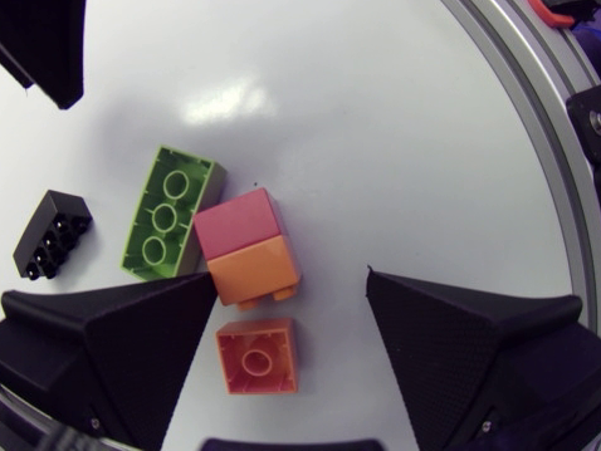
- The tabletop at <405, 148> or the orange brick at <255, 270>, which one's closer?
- the orange brick
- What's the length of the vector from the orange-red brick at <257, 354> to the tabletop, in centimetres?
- 12.1 centimeters
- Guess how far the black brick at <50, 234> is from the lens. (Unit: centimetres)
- 12.1 centimeters
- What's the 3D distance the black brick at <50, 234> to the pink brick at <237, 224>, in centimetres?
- 11.9 centimeters
